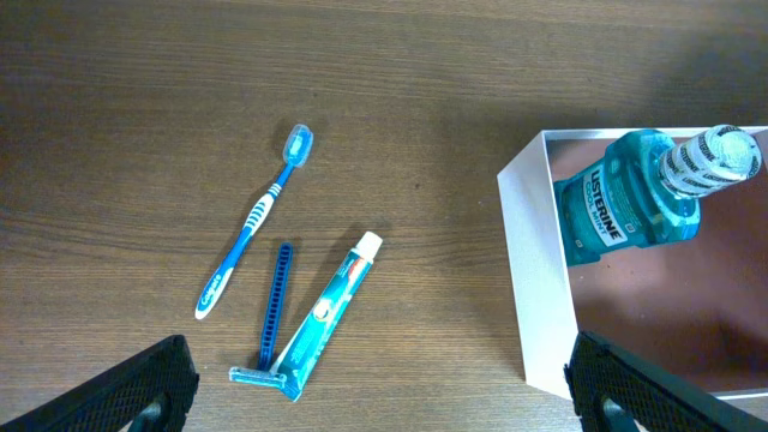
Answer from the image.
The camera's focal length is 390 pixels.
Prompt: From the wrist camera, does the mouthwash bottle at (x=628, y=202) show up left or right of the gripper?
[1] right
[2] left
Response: 1

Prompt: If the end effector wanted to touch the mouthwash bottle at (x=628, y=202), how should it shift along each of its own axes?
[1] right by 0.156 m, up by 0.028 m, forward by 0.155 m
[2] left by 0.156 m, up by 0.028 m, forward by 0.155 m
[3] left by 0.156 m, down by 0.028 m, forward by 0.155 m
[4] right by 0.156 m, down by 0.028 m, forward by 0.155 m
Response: 4

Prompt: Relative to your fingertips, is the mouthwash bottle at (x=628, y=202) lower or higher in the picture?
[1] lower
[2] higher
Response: 2

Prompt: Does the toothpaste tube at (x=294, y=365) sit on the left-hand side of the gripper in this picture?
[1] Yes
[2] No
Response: 1

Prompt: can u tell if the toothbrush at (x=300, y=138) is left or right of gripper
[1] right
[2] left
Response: 2

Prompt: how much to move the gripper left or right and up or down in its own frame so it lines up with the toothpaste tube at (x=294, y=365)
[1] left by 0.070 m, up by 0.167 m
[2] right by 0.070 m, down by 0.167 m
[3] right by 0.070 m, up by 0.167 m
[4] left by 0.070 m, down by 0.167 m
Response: 4

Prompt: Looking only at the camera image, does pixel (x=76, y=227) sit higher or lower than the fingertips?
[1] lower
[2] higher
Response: 2

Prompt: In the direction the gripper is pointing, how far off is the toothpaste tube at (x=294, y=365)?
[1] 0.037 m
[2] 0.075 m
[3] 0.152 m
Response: 3

